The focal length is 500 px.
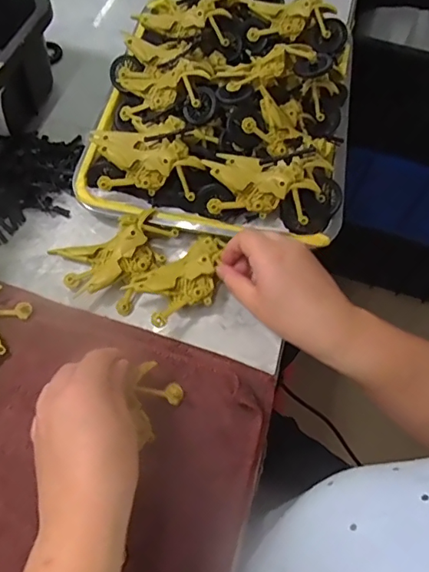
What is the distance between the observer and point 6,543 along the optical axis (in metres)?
0.346

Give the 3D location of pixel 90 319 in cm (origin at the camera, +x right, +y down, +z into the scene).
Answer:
(-10.7, 2.8, 42.9)

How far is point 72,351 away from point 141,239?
114 millimetres

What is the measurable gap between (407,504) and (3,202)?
0.413 m

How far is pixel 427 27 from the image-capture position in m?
1.097

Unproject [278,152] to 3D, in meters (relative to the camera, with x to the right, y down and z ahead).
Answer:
(0.063, -0.132, 0.484)

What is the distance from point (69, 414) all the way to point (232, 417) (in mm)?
144

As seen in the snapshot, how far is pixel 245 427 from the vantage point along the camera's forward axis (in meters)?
0.396

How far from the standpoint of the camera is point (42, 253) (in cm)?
46.3

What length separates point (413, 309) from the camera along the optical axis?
1442 mm

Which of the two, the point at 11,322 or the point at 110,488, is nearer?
the point at 110,488

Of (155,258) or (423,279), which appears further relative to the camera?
(423,279)

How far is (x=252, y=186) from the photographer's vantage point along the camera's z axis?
1.476 ft

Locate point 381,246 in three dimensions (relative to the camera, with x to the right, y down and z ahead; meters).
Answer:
(0.462, -0.109, 1.377)

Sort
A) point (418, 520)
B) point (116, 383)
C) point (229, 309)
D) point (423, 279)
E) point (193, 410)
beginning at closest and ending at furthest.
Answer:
1. point (418, 520)
2. point (116, 383)
3. point (193, 410)
4. point (229, 309)
5. point (423, 279)

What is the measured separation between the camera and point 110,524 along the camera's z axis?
277 millimetres

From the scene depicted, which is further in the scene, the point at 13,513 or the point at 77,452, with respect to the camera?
the point at 13,513

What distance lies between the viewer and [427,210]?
1110 millimetres

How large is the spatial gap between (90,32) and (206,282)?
16.01 inches

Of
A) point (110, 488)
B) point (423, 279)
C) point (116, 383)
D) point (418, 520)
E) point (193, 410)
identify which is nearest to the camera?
point (418, 520)

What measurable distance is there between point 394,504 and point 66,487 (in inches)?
7.14

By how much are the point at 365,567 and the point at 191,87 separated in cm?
42.2

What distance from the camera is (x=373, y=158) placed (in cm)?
105.5
